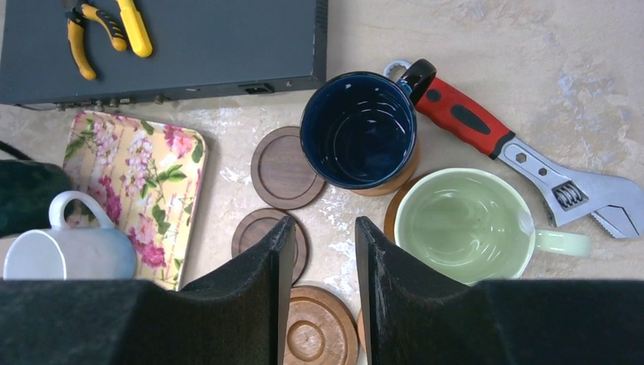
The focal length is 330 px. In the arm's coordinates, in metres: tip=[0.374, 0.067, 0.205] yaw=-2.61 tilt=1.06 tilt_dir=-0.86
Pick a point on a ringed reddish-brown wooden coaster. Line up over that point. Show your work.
Ringed reddish-brown wooden coaster: at (287, 182)
Spot straight below the gripper: (383, 227)
Offset right in the image ≈ -0.099 m
Offset up in the image ≈ 0.047 m
Image right, in the arm's axes = (cos(yaw), sin(yaw)) = (cos(-2.61), sin(-2.61)) = (-0.862, -0.507)
Image up, in the arm's axes = (-sin(yaw), cos(yaw)) = (0.507, -0.862)
Move = offset right × image right + offset up × image up = -0.099 × (-0.862, -0.507) + 0.047 × (0.507, -0.862) = (0.109, 0.010) m
Goal = tip + move = (0.374, 0.067) + (0.109, 0.010) = (0.483, 0.077) m
Length of the move = √(0.109² + 0.010²) = 0.109 m
Lined up to begin with (within 0.02 m)? 0.109 ≥ 0.02, so no
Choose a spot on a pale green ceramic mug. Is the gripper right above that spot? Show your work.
Pale green ceramic mug: at (463, 227)
Spot straight below the gripper: (383, 227)
Offset right in the image ≈ 0.074 m
Offset up in the image ≈ -0.001 m
Image right, in the arm's axes = (cos(yaw), sin(yaw)) = (cos(-2.61), sin(-2.61)) = (-0.862, -0.507)
Image up, in the arm's axes = (-sin(yaw), cos(yaw)) = (0.507, -0.862)
Move = offset right × image right + offset up × image up = 0.074 × (-0.862, -0.507) + (-0.001) × (0.507, -0.862) = (-0.064, -0.037) m
Goal = tip + move = (0.374, 0.067) + (-0.064, -0.037) = (0.310, 0.030) m
Length of the move = √((-0.064)² + (-0.037)²) = 0.074 m
Lined up (within 0.02 m)? 0.074 ≥ 0.02, so no
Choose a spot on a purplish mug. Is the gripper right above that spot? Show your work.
Purplish mug: at (63, 252)
Spot straight below the gripper: (383, 227)
Offset right in the image ≈ -0.295 m
Offset up in the image ≈ -0.025 m
Image right, in the arm's axes = (cos(yaw), sin(yaw)) = (cos(-2.61), sin(-2.61)) = (-0.862, -0.507)
Image up, in the arm's axes = (-sin(yaw), cos(yaw)) = (0.507, -0.862)
Move = offset right × image right + offset up × image up = -0.295 × (-0.862, -0.507) + (-0.025) × (0.507, -0.862) = (0.242, 0.171) m
Goal = tip + move = (0.374, 0.067) + (0.242, 0.171) = (0.616, 0.238) m
Length of the move = √(0.242² + 0.171²) = 0.296 m
Lined up (within 0.02 m)? 0.296 ≥ 0.02, so no
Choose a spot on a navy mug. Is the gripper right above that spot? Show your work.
Navy mug: at (361, 150)
Spot straight below the gripper: (383, 227)
Offset right in the image ≈ -0.019 m
Offset up in the image ≈ 0.077 m
Image right, in the arm's axes = (cos(yaw), sin(yaw)) = (cos(-2.61), sin(-2.61)) = (-0.862, -0.507)
Image up, in the arm's axes = (-sin(yaw), cos(yaw)) = (0.507, -0.862)
Move = offset right × image right + offset up × image up = -0.019 × (-0.862, -0.507) + 0.077 × (0.507, -0.862) = (0.055, -0.057) m
Goal = tip + move = (0.374, 0.067) + (0.055, -0.057) = (0.429, 0.010) m
Length of the move = √(0.055² + (-0.057)²) = 0.079 m
Lined up (within 0.02 m)? 0.079 ≥ 0.02, so no
